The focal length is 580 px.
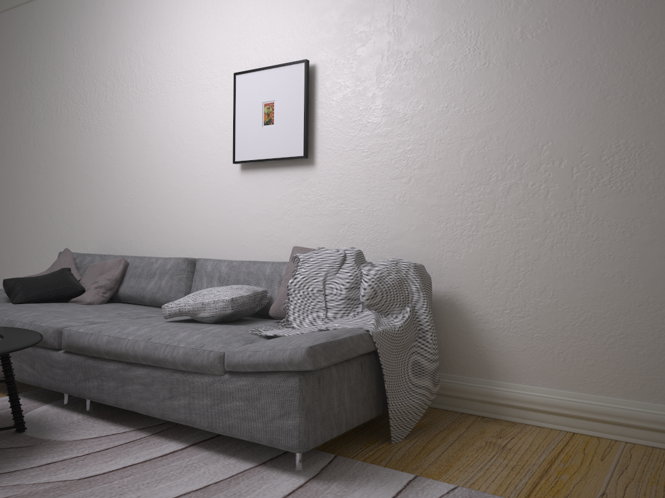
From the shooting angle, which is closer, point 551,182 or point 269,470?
point 269,470

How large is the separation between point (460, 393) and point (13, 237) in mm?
4346

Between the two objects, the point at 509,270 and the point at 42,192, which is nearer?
the point at 509,270

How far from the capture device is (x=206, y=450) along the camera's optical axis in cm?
232

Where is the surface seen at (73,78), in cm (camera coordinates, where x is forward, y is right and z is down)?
(468, -230, -140)

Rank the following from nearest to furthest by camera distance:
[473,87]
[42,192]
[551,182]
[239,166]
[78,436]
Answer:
[78,436]
[551,182]
[473,87]
[239,166]
[42,192]

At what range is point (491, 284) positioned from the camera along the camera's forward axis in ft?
9.31

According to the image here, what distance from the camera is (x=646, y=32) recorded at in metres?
2.47

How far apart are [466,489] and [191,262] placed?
7.17 feet

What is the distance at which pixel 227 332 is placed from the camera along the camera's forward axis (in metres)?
2.49

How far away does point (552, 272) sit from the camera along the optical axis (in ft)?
8.80

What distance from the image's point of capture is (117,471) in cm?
211

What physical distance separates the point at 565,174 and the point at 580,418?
1115 millimetres

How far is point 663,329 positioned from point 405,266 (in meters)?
1.14

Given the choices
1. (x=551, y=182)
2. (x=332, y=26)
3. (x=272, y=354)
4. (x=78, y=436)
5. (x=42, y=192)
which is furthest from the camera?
(x=42, y=192)

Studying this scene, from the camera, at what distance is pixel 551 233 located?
8.81ft

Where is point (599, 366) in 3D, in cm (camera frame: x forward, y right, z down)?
(258, 109, 52)

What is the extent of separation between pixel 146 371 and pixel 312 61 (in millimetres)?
1995

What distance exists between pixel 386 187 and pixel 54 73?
3359 millimetres

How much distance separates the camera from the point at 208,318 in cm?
276

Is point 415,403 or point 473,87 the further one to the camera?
point 473,87

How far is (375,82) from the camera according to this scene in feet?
10.4

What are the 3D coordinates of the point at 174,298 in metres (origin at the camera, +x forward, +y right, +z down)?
(3.49, -1.10, 0.30)
